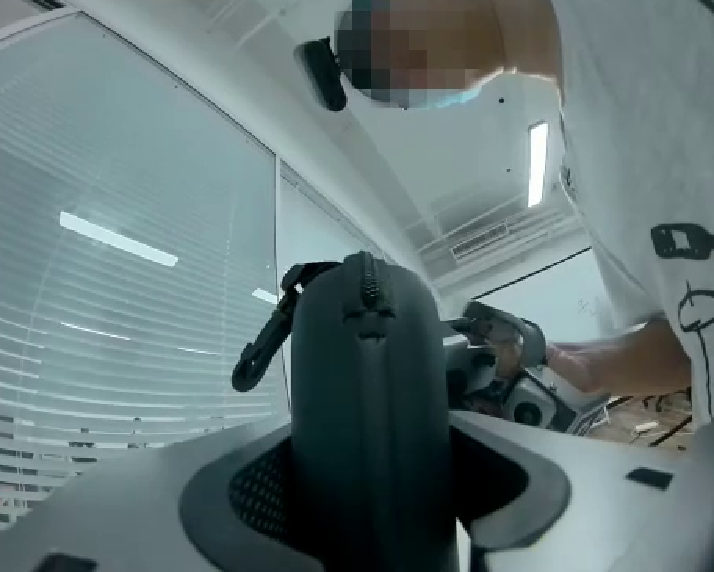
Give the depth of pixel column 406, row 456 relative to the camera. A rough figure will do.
about 6 centimetres
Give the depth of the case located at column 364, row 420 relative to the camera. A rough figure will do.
about 7 centimetres
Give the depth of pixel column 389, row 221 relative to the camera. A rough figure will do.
about 269 centimetres
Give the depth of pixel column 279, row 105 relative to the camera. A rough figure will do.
about 132 centimetres
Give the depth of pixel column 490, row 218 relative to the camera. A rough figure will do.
about 326 centimetres
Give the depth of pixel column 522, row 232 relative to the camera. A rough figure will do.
about 304 centimetres
